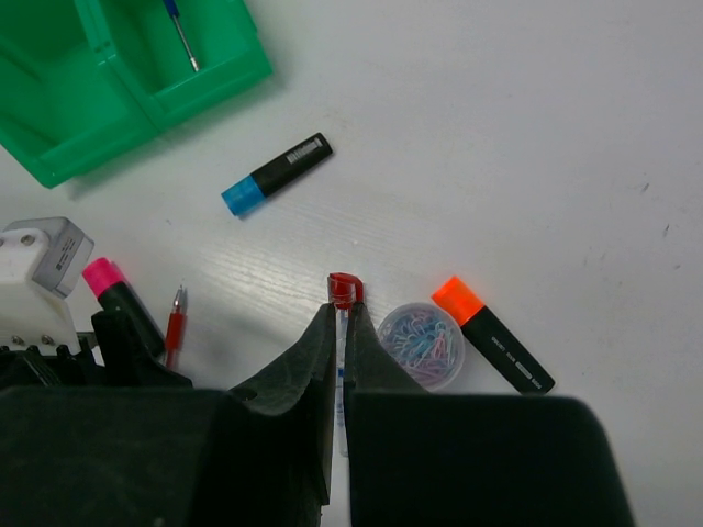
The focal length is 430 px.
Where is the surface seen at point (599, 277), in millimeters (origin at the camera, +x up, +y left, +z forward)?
(-13, -180, 324)

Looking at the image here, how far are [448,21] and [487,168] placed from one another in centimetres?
15.8

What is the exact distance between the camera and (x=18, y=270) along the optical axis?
20.8 centimetres

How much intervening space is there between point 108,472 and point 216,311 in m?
0.35

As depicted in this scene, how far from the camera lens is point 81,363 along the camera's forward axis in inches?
9.27

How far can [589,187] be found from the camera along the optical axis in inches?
13.51

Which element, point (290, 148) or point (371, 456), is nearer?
point (371, 456)

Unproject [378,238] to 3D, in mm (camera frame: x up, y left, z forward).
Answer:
(18, -14, 361)

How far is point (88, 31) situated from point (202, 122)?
0.375 feet

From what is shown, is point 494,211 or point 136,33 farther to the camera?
point 136,33

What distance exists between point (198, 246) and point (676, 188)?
0.40 metres

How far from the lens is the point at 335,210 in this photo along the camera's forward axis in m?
0.37

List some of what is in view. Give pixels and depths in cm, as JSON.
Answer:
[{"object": "blue pen", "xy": [182, 35], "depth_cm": 42.0}, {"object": "green tray", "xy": [66, 143], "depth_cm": 38.6}, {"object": "desk", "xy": [494, 132], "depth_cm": 36.9}]

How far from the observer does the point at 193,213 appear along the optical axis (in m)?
0.40

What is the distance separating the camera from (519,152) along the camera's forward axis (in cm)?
36.1

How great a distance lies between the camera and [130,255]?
39.6 cm

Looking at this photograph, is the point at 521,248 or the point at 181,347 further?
the point at 181,347

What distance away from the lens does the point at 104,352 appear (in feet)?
0.84
